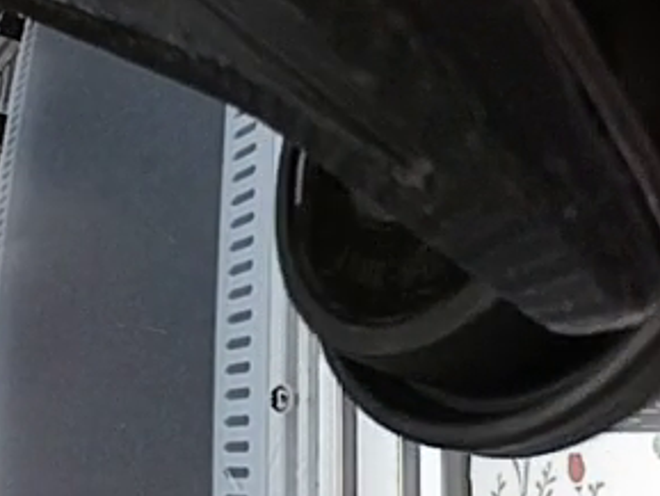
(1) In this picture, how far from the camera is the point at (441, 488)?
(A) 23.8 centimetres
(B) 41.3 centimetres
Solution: A
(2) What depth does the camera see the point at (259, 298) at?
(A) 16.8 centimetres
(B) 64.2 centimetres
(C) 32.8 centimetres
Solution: C
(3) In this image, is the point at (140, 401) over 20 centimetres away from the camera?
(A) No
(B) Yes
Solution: B
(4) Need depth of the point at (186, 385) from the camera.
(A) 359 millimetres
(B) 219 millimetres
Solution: A
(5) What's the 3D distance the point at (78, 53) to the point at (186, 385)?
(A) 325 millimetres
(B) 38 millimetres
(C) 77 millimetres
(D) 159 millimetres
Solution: A
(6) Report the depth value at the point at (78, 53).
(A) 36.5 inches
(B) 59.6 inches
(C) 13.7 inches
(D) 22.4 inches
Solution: D
